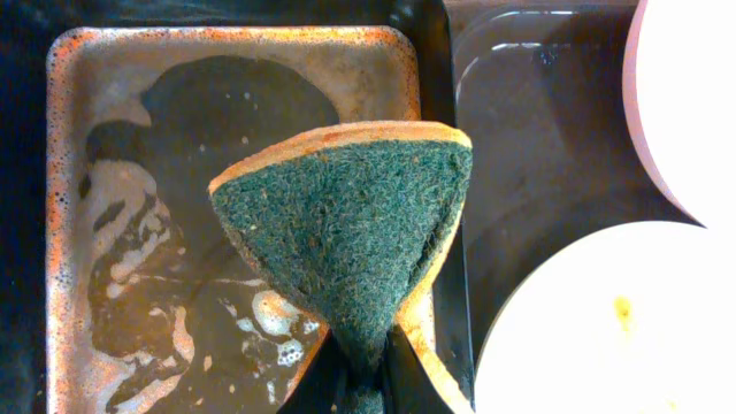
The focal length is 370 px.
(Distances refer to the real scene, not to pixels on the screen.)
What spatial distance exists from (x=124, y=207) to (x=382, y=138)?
0.510 ft

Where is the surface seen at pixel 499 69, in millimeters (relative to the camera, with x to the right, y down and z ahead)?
(71, -75, 202)

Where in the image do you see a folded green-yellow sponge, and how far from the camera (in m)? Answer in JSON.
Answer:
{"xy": [346, 219], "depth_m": 0.076}

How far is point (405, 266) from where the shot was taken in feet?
0.261

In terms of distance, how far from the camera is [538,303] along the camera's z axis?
18.0cm

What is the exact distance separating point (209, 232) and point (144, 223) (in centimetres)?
3.1

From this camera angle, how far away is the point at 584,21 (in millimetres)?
204

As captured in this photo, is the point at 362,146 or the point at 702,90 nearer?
the point at 362,146

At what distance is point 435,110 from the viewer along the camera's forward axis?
18.2 cm

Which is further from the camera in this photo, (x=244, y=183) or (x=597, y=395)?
(x=597, y=395)

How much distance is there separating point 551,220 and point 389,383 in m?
0.168

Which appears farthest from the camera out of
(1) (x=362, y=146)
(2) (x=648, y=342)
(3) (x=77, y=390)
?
(2) (x=648, y=342)

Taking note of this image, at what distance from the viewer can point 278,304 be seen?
17.8 centimetres

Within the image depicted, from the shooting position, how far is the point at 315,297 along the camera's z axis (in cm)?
7.9

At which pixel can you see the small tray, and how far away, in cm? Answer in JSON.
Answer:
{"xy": [93, 69], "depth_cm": 18.0}

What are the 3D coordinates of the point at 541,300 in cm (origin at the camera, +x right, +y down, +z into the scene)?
(8.3, 4.5, 17.9)

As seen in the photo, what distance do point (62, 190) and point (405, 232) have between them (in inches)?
7.07

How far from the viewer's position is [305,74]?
0.189m

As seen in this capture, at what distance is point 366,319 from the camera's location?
7.8 cm
